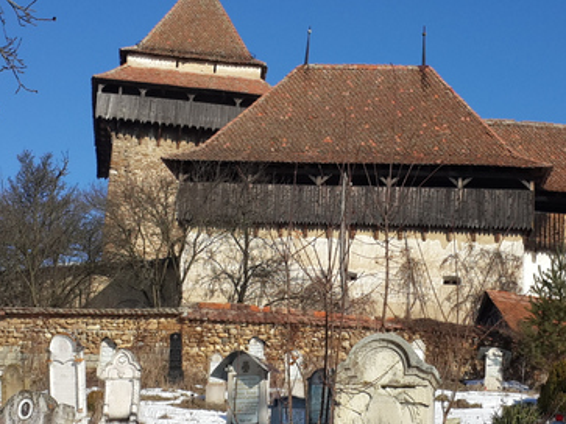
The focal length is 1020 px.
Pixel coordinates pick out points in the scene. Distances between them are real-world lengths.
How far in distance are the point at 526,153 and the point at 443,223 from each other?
4876 millimetres

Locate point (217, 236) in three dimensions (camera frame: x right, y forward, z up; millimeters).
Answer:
(-1800, 27887, -664)

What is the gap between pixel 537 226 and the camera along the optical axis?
100 feet

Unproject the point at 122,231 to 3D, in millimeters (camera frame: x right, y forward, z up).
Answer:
(-4958, 31196, -601)

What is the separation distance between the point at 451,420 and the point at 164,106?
2476cm

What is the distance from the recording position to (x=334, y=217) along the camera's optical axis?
582 cm

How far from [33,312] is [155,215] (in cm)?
879

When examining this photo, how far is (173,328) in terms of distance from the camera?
22413 millimetres

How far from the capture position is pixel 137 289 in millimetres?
31213

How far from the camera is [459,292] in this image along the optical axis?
28.3 meters

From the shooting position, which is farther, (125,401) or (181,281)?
(181,281)

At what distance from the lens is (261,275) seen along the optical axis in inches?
1067

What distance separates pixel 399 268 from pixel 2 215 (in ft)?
40.7

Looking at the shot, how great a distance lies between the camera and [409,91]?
31359 millimetres

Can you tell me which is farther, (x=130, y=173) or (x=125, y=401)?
(x=130, y=173)

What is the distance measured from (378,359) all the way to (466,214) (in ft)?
77.1

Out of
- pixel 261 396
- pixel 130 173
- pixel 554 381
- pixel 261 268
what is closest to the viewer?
pixel 261 396

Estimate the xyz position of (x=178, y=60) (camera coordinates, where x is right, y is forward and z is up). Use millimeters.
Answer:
(-3949, 38416, 5736)

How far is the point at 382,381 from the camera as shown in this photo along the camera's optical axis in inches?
231

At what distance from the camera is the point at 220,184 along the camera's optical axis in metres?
28.1

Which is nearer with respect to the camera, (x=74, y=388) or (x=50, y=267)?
(x=74, y=388)

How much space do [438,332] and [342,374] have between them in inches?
672

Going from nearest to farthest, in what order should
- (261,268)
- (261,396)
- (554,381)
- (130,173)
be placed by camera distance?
1. (261,396)
2. (554,381)
3. (261,268)
4. (130,173)
